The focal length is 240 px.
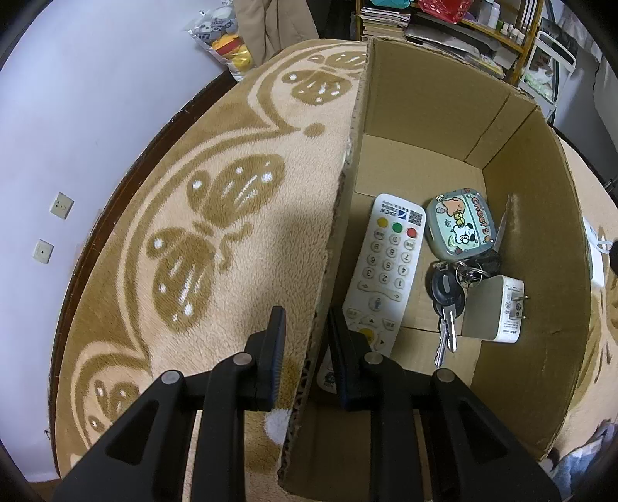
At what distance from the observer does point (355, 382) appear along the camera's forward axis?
0.069m

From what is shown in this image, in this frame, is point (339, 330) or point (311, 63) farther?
point (311, 63)

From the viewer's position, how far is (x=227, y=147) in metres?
0.253

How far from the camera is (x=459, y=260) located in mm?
155

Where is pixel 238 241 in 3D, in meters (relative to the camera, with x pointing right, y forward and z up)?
(-0.061, 0.209, 0.009)

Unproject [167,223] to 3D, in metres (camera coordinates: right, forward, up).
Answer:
(-0.154, 0.231, 0.033)

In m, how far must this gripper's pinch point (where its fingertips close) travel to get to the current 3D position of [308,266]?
0.066

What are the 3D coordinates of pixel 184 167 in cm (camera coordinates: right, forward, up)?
(-15.0, 25.5, 10.5)

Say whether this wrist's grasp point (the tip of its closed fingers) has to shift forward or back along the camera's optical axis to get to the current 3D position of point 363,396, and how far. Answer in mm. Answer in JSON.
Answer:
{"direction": "back", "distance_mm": 67}

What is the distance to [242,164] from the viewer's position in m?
0.239

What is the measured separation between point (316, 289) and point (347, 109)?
8.32 inches

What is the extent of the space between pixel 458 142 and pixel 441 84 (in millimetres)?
70

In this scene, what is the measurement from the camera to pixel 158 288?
0.209 metres

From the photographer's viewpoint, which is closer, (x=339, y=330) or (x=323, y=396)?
(x=339, y=330)

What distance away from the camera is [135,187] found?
2.749ft

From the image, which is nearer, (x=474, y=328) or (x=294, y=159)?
(x=474, y=328)

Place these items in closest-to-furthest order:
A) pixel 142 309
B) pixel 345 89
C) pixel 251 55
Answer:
pixel 142 309
pixel 345 89
pixel 251 55

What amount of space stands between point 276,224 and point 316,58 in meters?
0.327

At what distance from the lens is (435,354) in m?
0.154

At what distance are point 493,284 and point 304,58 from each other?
423 millimetres

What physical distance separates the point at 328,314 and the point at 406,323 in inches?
3.49

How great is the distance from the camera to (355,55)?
0.297 metres

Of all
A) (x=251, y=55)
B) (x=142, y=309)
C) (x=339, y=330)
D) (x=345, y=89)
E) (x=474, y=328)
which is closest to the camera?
(x=339, y=330)

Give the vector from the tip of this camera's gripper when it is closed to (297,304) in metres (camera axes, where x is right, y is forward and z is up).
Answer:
(-0.006, 0.053, -0.006)

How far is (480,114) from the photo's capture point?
0.132m

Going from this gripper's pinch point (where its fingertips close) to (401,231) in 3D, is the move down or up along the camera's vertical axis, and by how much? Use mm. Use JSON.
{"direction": "up", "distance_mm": 50}

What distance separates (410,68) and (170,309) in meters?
0.290
